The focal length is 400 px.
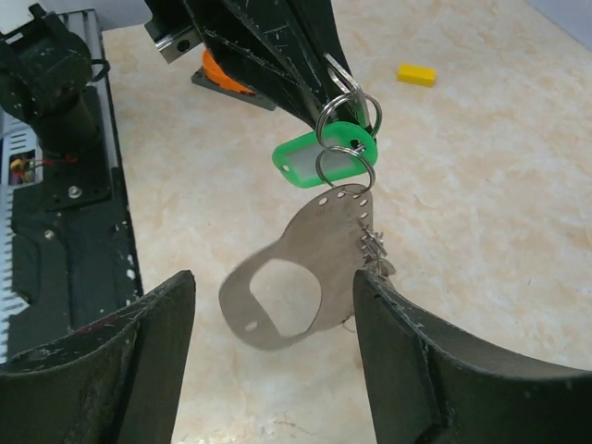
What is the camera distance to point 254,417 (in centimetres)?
32.1

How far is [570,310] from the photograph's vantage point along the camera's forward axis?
1.255 feet

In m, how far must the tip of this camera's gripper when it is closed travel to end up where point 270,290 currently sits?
0.240

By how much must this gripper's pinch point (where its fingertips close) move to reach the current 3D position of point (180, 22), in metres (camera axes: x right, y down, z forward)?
(-0.041, -0.107, 0.021)

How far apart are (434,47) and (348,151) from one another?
56.5cm

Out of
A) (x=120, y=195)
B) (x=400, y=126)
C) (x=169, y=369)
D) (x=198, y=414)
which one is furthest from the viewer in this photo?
(x=400, y=126)

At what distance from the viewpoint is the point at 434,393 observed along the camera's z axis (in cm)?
7.4

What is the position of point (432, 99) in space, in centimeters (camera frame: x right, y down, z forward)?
(18.5, -16.6, 54.7)

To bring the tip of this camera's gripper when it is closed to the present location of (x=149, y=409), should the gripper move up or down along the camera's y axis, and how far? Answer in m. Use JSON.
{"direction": "down", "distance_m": 0.024}

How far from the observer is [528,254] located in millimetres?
416

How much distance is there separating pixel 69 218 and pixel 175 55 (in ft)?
1.025

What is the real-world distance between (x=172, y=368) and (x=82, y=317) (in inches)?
11.42

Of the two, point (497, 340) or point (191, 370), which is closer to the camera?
point (191, 370)

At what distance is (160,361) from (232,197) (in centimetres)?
34.8

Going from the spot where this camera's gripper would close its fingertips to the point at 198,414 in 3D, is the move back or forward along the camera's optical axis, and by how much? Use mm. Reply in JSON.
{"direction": "forward", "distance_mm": 172}

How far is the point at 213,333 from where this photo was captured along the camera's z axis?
1.175 ft

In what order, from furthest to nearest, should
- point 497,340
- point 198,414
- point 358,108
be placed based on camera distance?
point 497,340
point 198,414
point 358,108

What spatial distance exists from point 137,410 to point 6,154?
1.663 ft

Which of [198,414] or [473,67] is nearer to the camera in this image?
[198,414]

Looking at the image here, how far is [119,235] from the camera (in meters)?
0.409

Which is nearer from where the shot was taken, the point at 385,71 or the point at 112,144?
the point at 112,144

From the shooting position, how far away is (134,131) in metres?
0.496

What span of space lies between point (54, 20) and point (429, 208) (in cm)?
41.8

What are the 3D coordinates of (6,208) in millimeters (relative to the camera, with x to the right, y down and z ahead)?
(-312, -14, 419)

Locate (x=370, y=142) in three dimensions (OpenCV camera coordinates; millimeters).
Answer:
(26, -28, 142)

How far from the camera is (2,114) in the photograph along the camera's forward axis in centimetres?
50.0

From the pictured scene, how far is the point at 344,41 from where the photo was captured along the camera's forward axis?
619mm
